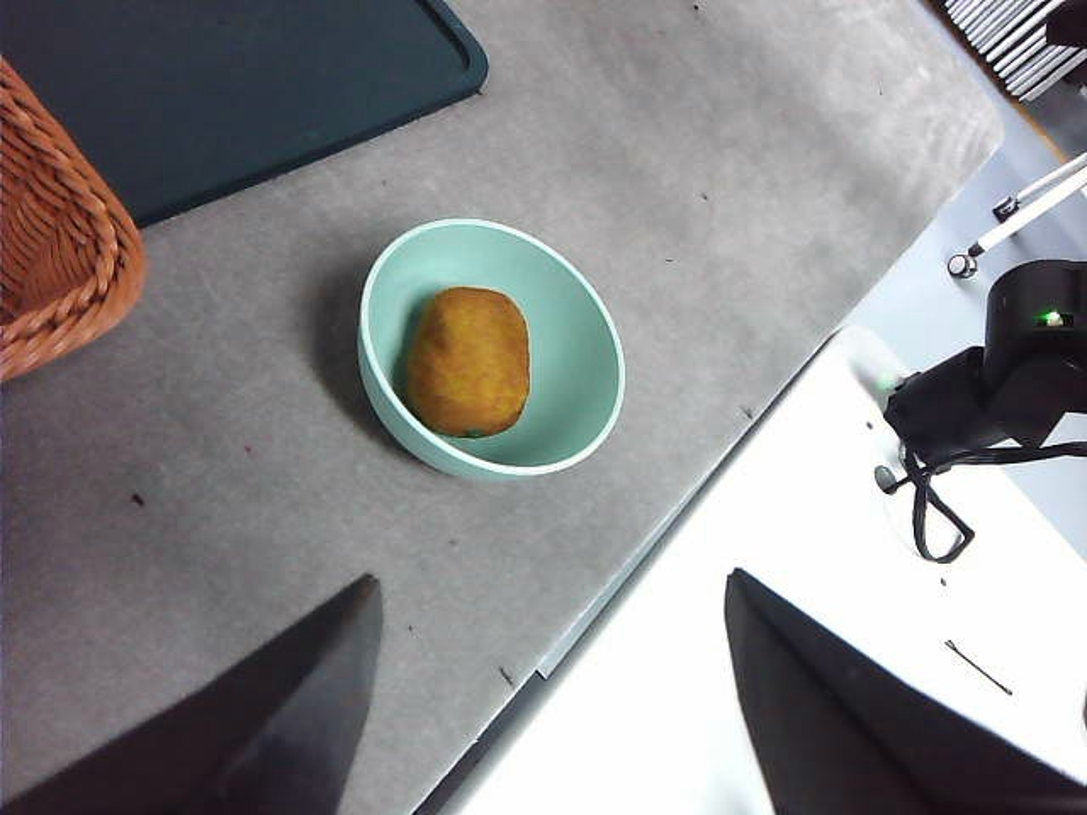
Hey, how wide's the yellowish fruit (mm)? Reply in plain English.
54 mm wide.

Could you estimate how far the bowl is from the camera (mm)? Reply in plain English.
Depth: 365 mm.

